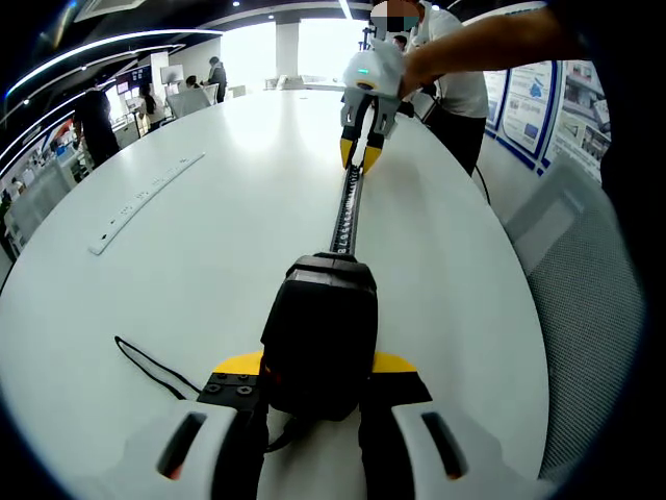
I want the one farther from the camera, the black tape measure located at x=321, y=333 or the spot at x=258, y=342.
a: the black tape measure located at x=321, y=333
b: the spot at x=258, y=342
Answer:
b
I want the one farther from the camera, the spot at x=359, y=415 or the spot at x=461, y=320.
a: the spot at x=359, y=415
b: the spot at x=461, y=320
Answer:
b
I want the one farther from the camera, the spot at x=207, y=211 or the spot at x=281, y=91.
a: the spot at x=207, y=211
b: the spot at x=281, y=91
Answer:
b
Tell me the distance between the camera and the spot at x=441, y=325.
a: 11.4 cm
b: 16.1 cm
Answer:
b
